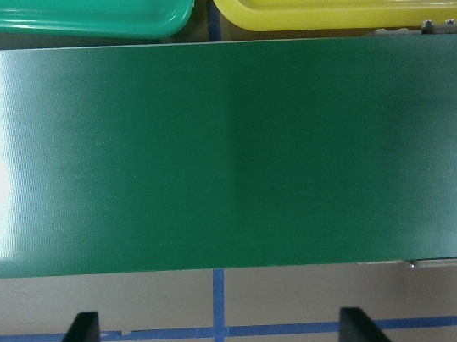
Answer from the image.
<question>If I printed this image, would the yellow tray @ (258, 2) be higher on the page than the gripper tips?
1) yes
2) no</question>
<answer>1)</answer>
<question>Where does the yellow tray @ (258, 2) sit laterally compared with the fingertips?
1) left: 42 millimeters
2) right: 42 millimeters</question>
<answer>2)</answer>
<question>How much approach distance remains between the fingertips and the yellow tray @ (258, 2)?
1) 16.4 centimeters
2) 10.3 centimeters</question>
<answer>1)</answer>
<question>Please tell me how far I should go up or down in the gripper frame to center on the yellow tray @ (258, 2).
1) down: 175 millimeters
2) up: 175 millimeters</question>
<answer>2)</answer>
